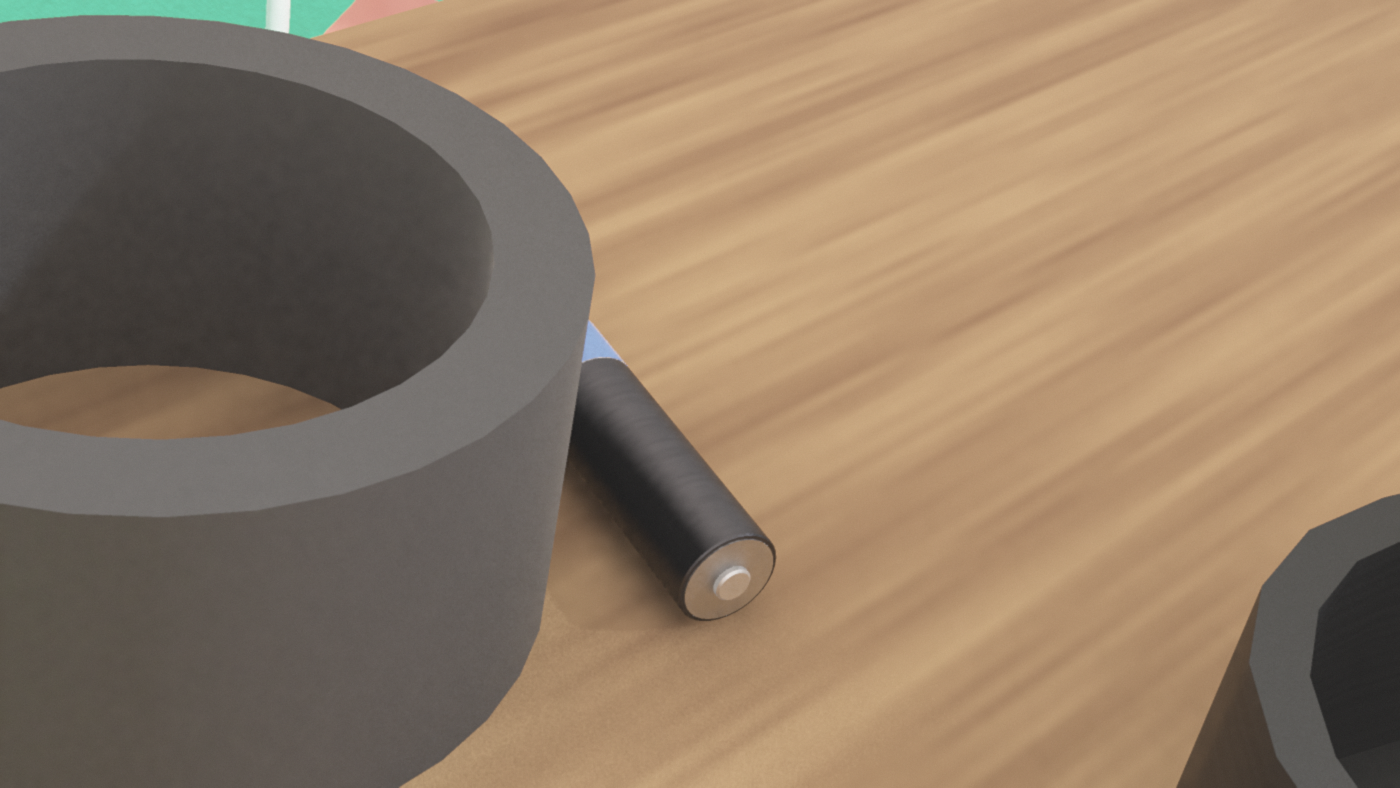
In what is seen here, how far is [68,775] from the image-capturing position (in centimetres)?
22.1

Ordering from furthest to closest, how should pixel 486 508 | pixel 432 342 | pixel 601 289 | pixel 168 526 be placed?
1. pixel 601 289
2. pixel 432 342
3. pixel 486 508
4. pixel 168 526

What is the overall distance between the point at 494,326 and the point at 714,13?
7.47 inches

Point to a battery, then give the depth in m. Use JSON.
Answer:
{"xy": [663, 491], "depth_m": 0.272}

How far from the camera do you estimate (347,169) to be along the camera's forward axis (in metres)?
0.274

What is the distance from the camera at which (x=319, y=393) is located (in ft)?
0.971

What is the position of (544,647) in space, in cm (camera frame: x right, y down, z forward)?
(-1.9, 3.1, 26.4)

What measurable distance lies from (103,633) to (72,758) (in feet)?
0.059

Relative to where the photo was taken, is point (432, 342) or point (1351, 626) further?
point (432, 342)

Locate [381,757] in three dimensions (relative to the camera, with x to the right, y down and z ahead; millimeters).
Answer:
(-35, 40, 237)

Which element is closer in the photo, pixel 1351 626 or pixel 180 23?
pixel 1351 626

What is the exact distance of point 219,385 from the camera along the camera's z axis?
0.295 metres

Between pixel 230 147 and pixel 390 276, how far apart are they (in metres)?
0.026

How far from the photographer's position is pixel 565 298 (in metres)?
0.241

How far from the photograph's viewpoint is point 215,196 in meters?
0.281

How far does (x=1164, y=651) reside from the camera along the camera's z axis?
283mm

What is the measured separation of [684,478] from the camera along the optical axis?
273mm
